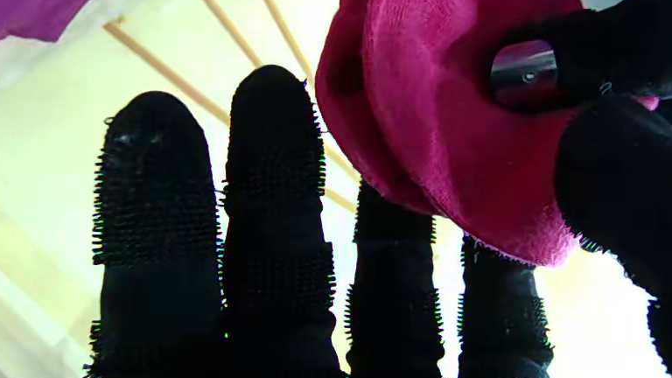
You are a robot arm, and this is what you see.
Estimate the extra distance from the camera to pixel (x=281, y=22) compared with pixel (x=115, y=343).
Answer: 19.0 inches
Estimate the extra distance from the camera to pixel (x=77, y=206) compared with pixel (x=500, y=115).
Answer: 15.7 inches
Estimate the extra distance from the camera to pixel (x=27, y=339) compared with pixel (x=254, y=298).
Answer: 14.8 inches
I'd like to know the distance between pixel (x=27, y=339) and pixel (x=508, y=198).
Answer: 19.7 inches
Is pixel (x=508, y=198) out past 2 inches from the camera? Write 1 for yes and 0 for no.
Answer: 1
